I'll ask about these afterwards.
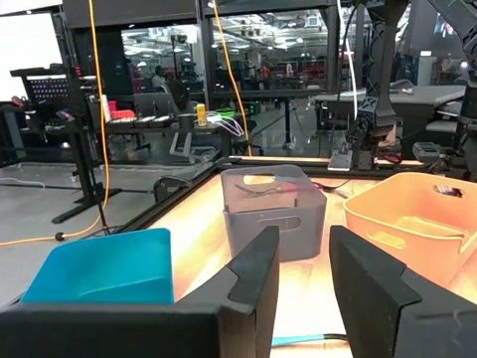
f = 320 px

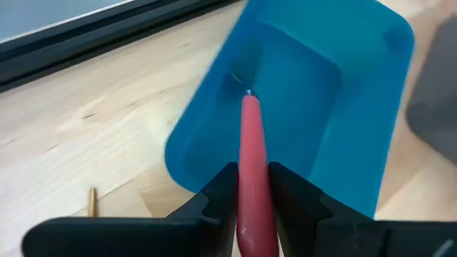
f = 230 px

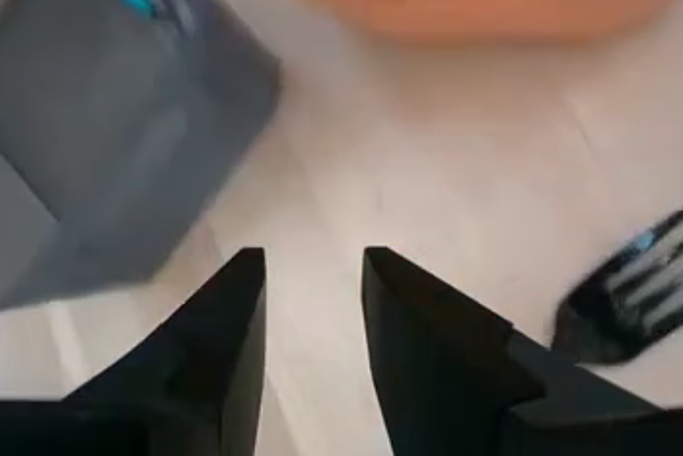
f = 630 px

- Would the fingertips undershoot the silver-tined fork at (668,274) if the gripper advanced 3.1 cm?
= Yep
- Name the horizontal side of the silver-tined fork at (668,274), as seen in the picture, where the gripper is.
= left
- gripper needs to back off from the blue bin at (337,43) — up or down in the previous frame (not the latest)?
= down
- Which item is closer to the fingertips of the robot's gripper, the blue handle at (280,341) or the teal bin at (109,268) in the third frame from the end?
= blue handle
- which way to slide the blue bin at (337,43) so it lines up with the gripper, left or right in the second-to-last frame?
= left
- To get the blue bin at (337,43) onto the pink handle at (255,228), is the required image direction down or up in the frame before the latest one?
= down
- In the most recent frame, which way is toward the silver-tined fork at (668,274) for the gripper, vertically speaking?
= down
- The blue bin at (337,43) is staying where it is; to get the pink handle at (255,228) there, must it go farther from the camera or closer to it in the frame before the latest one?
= farther
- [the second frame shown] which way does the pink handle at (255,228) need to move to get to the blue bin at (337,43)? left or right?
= right
